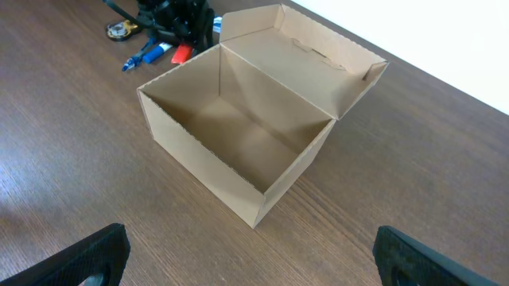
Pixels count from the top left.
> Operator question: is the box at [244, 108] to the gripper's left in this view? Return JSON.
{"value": true}
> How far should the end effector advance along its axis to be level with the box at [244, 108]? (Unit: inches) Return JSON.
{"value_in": 12.7}
